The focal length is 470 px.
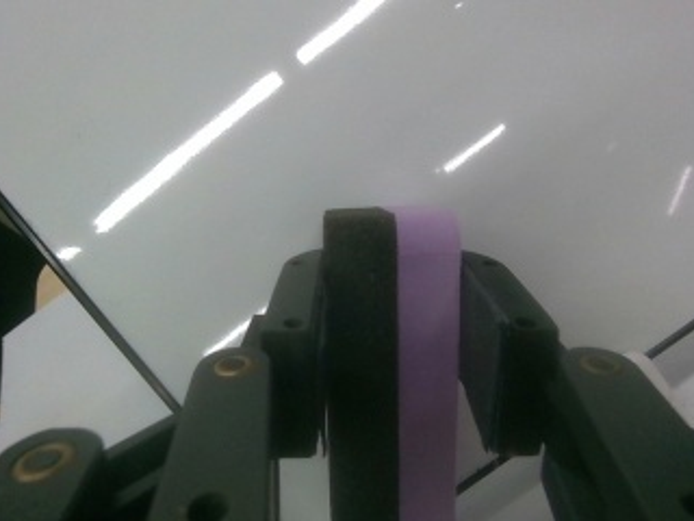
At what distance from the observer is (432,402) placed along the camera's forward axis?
9.2 cm

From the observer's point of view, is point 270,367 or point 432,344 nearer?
point 270,367

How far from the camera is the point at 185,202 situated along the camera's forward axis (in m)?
0.138

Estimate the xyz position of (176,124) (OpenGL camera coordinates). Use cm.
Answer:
(-4.9, 3.9, -13.5)

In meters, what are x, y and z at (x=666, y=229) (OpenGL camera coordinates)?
(0.099, 0.010, -0.146)

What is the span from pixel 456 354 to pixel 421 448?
0.067ft

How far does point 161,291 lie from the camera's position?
0.142 meters

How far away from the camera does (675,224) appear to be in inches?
5.73

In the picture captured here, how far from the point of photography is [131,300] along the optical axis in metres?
0.142

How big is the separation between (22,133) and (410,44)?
0.114 meters

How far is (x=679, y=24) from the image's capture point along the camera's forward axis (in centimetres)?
13.7

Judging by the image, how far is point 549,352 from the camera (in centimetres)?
7.1

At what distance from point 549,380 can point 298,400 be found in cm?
3.8

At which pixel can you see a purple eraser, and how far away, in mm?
(426,359), 90 mm

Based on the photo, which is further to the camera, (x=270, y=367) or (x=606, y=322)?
(x=606, y=322)

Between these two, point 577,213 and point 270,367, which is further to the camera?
point 577,213

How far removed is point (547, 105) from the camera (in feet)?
0.453
